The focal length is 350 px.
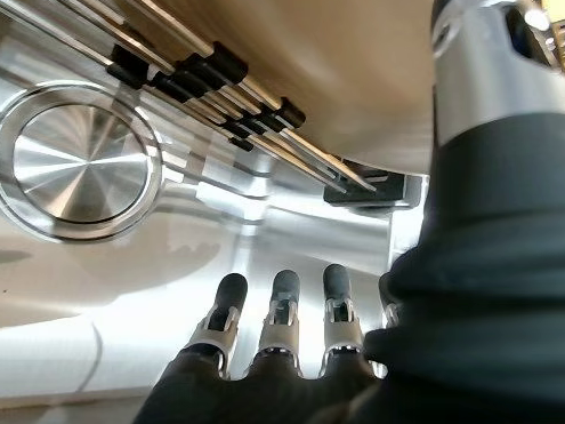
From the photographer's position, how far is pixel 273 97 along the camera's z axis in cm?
19.3

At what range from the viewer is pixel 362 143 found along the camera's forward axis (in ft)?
0.76

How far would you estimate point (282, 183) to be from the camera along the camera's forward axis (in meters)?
0.40

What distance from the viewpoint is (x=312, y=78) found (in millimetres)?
189

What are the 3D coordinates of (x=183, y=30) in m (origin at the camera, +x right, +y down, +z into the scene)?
(-0.043, -0.080, 0.152)

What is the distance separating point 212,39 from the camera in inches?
6.84

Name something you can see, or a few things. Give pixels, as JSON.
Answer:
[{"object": "plate", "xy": [291, 7]}]

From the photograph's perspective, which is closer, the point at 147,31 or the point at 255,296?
the point at 147,31

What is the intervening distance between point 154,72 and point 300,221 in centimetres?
21.6

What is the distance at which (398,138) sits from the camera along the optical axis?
214mm

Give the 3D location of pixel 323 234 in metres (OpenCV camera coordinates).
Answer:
(0.041, 0.022, 0.343)

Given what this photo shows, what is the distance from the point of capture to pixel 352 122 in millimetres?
215

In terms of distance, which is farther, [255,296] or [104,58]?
[255,296]

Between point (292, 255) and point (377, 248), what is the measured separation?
0.09 metres

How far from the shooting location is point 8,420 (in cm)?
26.2

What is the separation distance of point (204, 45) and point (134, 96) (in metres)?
0.20

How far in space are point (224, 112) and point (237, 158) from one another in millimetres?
193
